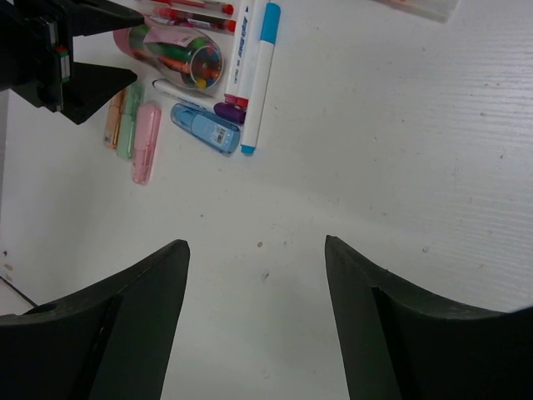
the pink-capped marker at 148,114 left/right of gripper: Left.
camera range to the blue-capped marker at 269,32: 26.6 cm.
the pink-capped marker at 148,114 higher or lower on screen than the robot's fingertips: Higher.
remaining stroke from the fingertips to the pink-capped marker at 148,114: 20.8 cm.
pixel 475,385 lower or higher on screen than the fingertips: Lower.
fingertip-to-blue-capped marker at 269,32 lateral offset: 0.7 cm to the right.
